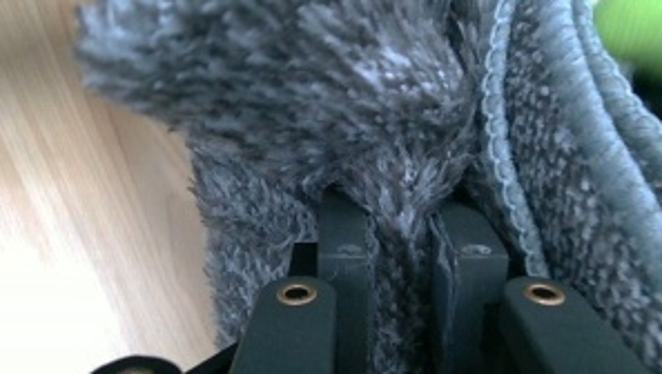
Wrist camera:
[request] The spot at pixel <83, 339> and the spot at pixel <406, 70>: which one is nearer to the camera?
(a) the spot at pixel <83, 339>
(b) the spot at pixel <406, 70>
[reply] b
[request] How far off is the grey fluffy cloth seen at <326, 65> from the spot at pixel <406, 70>?
(a) 3.0 centimeters
(b) 1.4 centimeters
[reply] b
[request] Next: the spot at pixel <18, 366> or the grey fluffy cloth seen at <326, 65>, which is closer to the camera?
(a) the spot at pixel <18, 366>
(b) the grey fluffy cloth seen at <326, 65>
[reply] b
[request] Let me know the depth of the spot at pixel <569, 283>.
(a) 1.0 centimeters
(b) 2.0 centimeters
(c) 4.1 centimeters
(d) 8.3 centimeters
[reply] d
[request] How far is the spot at pixel <573, 85> from where the picture was taken?
(a) 8.2 centimeters
(b) 2.1 centimeters
(c) 3.3 centimeters
(d) 5.2 centimeters
[reply] a
[request] Is the spot at pixel <518, 359> more than 5 centimeters from where the picture was taken?
(a) Yes
(b) No
[reply] a
